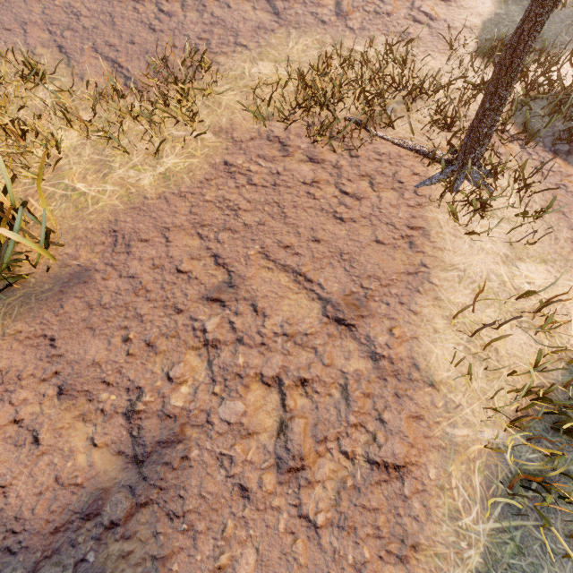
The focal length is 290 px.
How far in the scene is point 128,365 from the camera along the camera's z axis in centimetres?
263

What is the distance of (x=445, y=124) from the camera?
4000 millimetres

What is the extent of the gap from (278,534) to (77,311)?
2.71 metres

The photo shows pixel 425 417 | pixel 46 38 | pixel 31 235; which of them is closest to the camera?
pixel 425 417

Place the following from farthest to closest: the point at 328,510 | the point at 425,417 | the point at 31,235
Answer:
the point at 31,235 → the point at 425,417 → the point at 328,510

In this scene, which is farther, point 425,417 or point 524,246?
point 524,246

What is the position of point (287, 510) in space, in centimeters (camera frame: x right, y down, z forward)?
(1, 164, 209)

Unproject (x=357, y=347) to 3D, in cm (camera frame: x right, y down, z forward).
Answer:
(67, 58, 269)

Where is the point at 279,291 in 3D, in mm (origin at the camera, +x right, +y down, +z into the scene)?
(-70, 52, 3006)

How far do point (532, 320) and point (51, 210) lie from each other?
5576mm

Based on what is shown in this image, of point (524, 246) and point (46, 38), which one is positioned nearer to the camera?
point (524, 246)

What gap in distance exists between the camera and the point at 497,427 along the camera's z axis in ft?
7.70

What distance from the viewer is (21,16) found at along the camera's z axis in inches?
193

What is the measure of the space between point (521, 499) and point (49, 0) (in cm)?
931

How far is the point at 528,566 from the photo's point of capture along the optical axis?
193cm

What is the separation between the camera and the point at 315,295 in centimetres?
298

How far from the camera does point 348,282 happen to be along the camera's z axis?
10.0ft

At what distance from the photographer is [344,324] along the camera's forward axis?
281 cm

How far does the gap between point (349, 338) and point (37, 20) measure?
24.2 feet

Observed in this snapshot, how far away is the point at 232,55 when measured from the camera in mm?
4961

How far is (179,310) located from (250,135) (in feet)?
9.46

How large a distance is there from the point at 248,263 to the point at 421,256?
1.93 meters

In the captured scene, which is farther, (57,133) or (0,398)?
(57,133)
